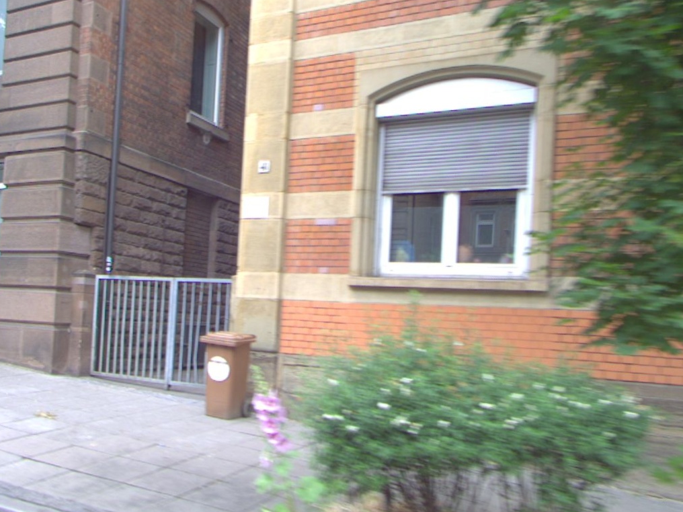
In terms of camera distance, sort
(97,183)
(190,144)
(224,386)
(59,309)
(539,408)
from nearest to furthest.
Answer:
(539,408), (224,386), (59,309), (97,183), (190,144)

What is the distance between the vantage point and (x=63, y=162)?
9225 mm

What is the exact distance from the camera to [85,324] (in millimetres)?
9191

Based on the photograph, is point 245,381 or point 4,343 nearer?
point 245,381

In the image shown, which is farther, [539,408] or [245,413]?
[245,413]

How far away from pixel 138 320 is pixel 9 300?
1.98 meters

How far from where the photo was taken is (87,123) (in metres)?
9.54

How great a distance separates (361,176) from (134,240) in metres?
4.57

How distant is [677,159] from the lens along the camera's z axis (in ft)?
11.4

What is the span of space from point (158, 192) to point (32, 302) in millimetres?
2798

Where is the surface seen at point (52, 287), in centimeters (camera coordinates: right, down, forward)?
(-409, 43, 904)

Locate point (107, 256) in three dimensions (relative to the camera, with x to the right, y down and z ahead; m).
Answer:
(-3.54, 0.00, 9.75)

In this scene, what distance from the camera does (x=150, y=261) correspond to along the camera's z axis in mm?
10759

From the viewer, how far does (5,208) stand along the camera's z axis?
957 cm

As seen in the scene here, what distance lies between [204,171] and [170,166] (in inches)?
41.6

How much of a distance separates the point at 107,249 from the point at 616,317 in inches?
309

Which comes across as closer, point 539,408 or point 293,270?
point 539,408

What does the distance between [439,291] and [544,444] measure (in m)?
3.75

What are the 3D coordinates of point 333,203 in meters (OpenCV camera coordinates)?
(-0.10, -0.57, 7.67)

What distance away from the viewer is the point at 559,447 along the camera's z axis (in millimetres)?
3367

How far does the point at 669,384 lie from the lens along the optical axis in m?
6.19

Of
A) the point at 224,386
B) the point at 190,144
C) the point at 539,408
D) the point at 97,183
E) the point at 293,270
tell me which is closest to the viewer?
the point at 539,408

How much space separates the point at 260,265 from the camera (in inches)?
310
